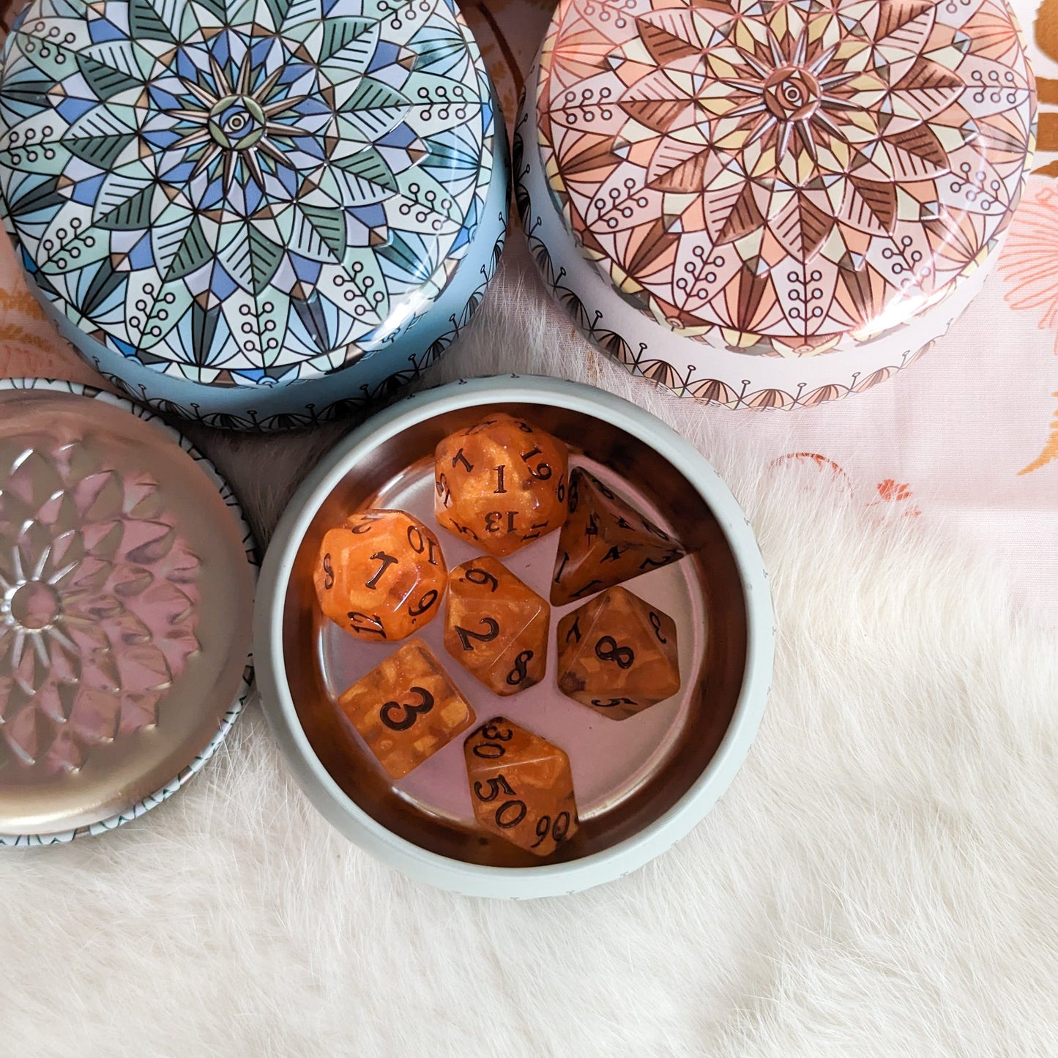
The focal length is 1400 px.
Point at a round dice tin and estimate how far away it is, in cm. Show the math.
Position in the image: (601, 753)
Endpoints: (258, 659), (770, 638)
Span in pixels = √((770 − 258)² + (659 − 638)²) = 512 px
Physical span ≈ 7.7 cm
Distance from the camera = focal length × physical span ÷ span in pixels = 1400 × 7.7 ÷ 512 = 21.1 cm
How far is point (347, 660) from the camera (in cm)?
22.4
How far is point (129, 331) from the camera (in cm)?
18.9
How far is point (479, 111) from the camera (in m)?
0.194
